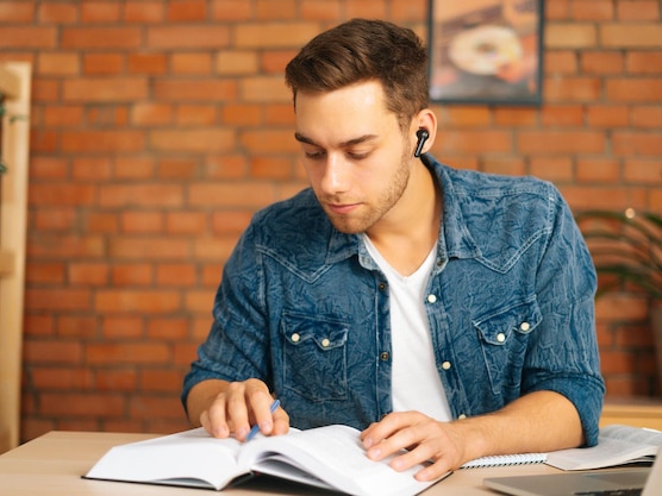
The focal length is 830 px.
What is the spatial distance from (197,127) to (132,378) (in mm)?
901

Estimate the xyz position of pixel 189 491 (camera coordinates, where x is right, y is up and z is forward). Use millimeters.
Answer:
(-166, -287, 975)

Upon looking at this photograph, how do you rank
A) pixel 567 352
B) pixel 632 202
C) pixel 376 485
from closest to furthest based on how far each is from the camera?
pixel 376 485 → pixel 567 352 → pixel 632 202

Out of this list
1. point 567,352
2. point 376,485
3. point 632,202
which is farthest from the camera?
point 632,202

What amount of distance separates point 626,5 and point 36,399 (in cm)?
244

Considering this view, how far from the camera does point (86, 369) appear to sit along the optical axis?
9.49 feet

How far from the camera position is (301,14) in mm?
2866

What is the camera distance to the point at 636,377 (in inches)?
108

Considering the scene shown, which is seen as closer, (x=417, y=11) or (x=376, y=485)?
(x=376, y=485)

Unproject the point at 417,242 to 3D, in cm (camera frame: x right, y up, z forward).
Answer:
(18, 1, 169)

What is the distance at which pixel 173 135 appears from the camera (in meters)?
2.89

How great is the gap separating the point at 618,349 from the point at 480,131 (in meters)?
0.86

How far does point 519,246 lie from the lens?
1601 millimetres

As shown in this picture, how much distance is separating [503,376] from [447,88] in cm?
145

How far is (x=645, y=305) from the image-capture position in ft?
9.04

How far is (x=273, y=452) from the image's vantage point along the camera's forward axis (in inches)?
39.4

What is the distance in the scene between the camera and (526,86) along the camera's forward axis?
279 cm

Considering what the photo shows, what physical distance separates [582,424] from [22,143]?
7.17 ft

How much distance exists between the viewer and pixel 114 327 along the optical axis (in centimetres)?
289

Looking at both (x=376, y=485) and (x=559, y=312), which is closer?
(x=376, y=485)

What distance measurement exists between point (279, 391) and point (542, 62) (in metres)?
1.66

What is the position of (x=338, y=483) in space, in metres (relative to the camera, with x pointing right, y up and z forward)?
(0.01, -0.26, 0.93)
